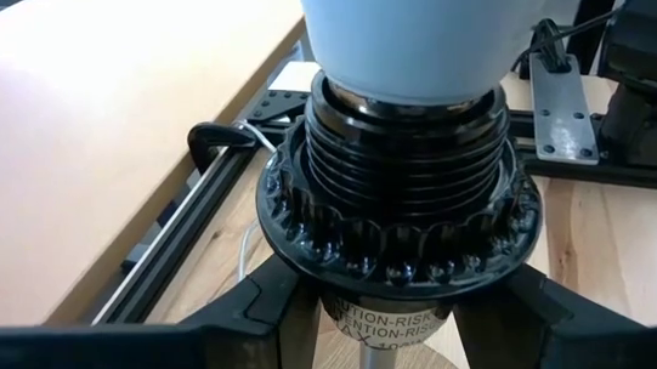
Operator: How far does the camera sit from the spot at pixel <205, 155> (cm)? A rough figure will do.
Robot: 43 centimeters
Operator: Find the distance between the spot at pixel <458, 322> and the camera. Give it in cm. A rough figure will do.
Robot: 9 centimeters
Operator: Camera-wise, the spot at pixel <89, 255> or the spot at pixel <543, 305>, which is closer?
Robot: the spot at pixel <543, 305>
